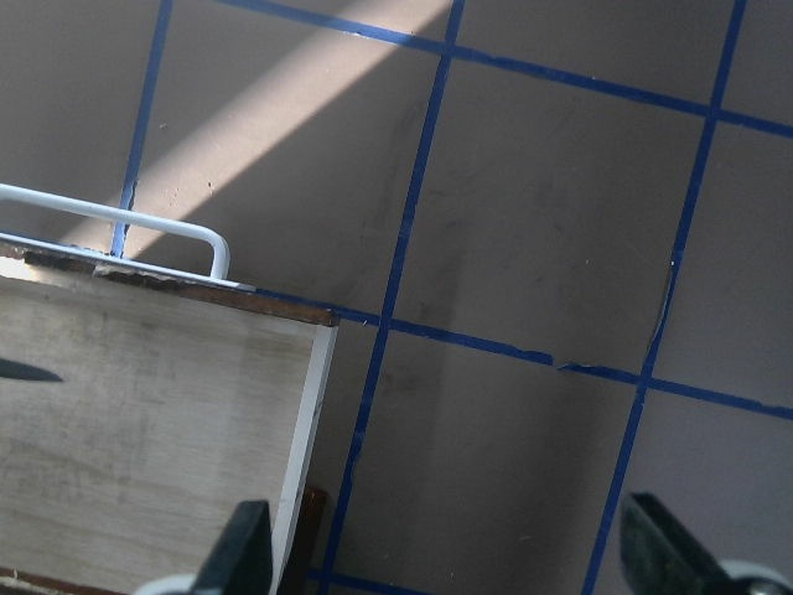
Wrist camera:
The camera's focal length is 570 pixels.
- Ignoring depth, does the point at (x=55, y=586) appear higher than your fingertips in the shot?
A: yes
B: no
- B
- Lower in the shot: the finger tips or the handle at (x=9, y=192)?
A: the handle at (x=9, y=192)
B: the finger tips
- B
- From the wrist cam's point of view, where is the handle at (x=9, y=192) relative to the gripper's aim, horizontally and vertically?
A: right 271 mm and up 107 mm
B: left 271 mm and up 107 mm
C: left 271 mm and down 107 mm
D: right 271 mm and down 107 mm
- B
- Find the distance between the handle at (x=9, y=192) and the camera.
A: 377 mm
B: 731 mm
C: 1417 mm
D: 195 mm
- A
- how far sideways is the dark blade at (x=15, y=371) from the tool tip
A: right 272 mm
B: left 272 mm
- B
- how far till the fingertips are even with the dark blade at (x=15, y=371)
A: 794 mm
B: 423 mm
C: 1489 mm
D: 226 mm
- D
